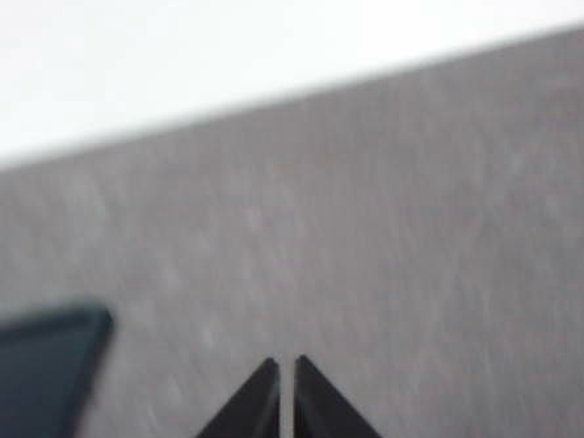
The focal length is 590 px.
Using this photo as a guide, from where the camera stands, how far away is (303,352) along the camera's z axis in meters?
0.337

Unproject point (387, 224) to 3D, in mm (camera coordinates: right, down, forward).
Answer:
(70, 4, 434)

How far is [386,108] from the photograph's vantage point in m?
0.626

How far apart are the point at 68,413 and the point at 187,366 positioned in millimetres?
69

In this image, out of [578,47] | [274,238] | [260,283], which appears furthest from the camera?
[578,47]

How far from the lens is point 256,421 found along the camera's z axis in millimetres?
93

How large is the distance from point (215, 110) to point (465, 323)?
478mm

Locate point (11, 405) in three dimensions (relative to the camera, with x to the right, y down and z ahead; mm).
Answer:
(-166, 111, 347)

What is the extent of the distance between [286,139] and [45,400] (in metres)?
0.356

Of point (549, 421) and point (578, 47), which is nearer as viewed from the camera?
point (549, 421)

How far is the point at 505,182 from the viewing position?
44.8cm

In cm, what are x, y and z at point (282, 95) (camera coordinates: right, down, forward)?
(-1.1, -15.0, 71.7)

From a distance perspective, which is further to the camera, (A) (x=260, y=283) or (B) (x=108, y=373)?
(A) (x=260, y=283)

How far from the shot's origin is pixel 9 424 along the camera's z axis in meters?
0.334

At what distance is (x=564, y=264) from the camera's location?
1.163 feet

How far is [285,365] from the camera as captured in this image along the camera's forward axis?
1.089 feet

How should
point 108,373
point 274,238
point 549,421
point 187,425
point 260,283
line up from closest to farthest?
point 549,421
point 187,425
point 108,373
point 260,283
point 274,238

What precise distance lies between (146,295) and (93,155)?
1.093 feet

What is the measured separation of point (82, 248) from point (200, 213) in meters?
0.105

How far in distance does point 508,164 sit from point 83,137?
1.674 ft

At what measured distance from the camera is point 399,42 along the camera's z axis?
2.258 ft

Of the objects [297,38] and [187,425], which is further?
[297,38]

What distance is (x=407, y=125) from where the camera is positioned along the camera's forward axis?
0.579 meters
